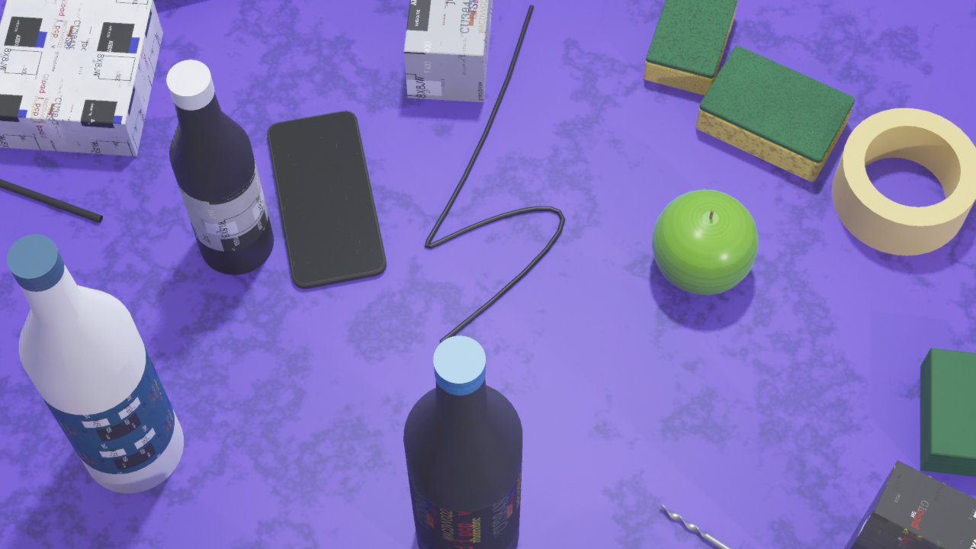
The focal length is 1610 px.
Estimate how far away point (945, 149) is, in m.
1.293
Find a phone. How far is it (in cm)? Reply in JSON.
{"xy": [325, 200], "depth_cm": 130.9}
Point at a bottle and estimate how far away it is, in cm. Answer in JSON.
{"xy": [463, 456], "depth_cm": 98.3}
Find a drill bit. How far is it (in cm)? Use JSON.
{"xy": [696, 529], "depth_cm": 118.0}
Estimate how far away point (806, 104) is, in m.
1.318
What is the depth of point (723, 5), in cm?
136.9
